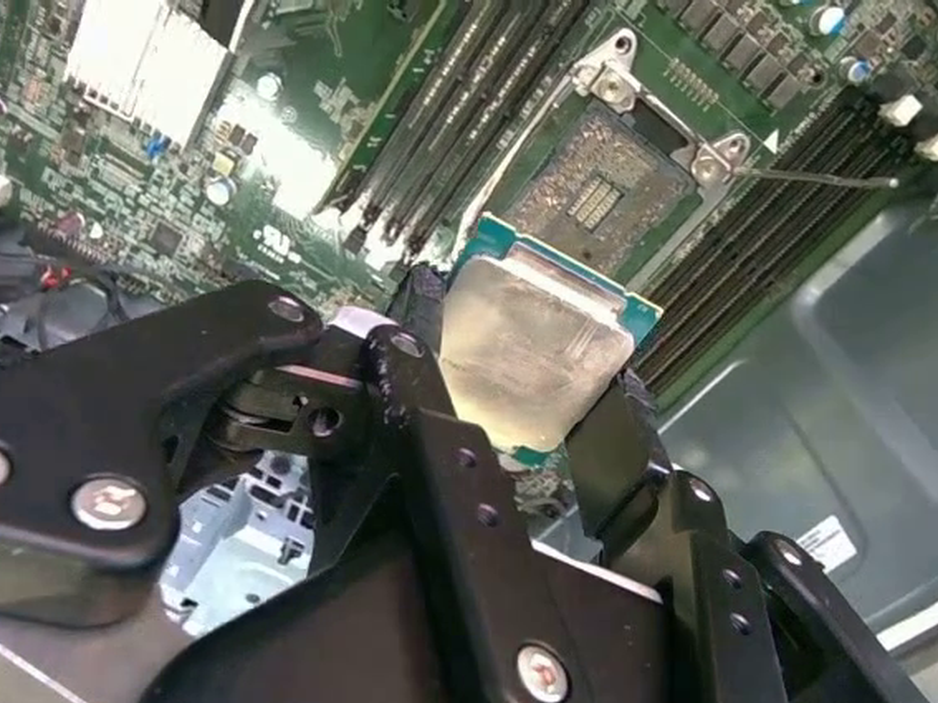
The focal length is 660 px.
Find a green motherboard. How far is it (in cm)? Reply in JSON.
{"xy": [622, 128], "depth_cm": 23.4}
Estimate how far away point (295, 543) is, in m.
0.250
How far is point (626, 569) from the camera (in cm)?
11.2
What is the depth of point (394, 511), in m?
0.091
